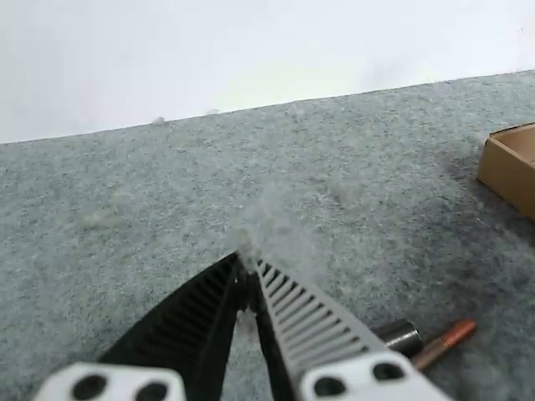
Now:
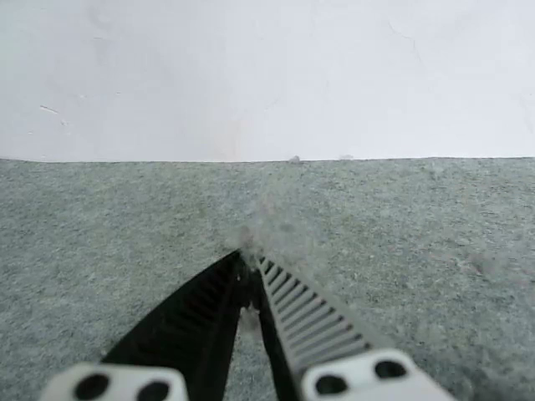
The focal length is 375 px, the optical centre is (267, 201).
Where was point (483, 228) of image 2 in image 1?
[340, 161]
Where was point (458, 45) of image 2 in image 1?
out of view
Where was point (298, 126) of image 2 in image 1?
[155, 84]
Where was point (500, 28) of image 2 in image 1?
out of view
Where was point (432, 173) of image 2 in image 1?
[295, 116]
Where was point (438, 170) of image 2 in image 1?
[300, 113]
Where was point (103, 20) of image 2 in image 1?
out of view
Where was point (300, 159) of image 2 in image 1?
[165, 119]
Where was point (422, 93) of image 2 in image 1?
[273, 36]
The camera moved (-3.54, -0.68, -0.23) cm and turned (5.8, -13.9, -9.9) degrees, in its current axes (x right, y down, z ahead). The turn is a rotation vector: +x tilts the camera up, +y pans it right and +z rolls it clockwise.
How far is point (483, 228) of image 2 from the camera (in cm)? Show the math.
In image 1: (340, 161)
Lens distortion: small
Corrected for the turn = (340, 161) rotated by (-5.8, 13.9, 9.9) degrees = (443, 220)
Disparity in x = 443 - 483 = -40 px
Pixels from centre = 443 - 267 = 176 px
Depth = (focal length * move right - pixels from centre * move ahead) / disparity = (375 * (-3.54) - 176 * (-0.23)) / (-40) = (-1327.5 - (-40.48)) / (-40) = -1287.02 / (-40) = 32.2 cm
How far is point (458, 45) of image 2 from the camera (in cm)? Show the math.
In image 1: out of view, so can't triangulate
Depth ≈ 37.8 cm
